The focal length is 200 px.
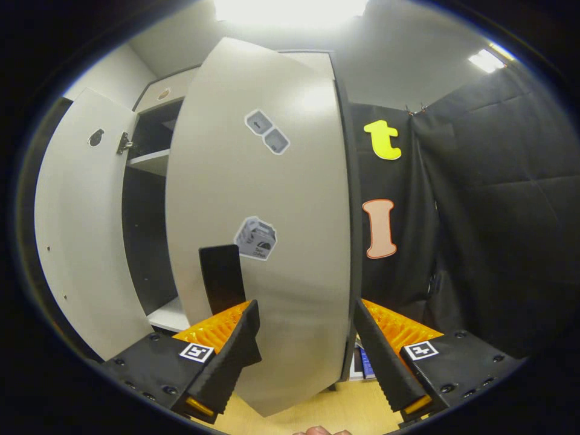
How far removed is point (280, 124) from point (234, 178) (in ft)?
0.387

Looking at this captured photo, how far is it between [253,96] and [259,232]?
253mm

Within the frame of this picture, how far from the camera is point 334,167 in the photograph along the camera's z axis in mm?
273

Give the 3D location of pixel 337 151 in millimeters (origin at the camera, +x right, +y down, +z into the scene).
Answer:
(71, -114, 274)

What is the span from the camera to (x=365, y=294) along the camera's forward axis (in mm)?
763

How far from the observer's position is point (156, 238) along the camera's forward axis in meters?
0.460

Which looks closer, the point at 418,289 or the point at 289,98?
the point at 289,98

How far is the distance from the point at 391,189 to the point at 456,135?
0.467 m

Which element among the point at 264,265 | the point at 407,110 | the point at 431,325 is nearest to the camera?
the point at 264,265

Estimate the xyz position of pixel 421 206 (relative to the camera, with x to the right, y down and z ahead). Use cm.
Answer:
(64.6, -6.4, 79.5)

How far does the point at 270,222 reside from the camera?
26.2cm

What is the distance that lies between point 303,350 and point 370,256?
61.4 cm

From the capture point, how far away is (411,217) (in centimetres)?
80.0

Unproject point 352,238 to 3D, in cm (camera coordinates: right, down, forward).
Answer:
(9.5, 3.7, 28.2)

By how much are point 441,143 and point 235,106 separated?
91.6 cm

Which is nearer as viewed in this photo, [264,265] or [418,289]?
[264,265]

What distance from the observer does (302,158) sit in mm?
268

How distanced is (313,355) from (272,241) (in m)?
0.261

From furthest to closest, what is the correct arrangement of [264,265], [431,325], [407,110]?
[407,110] > [431,325] > [264,265]

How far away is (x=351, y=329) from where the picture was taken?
0.924ft

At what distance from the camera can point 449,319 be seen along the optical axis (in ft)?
1.771

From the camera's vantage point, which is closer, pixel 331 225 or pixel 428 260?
pixel 331 225

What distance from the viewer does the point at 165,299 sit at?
0.445 meters
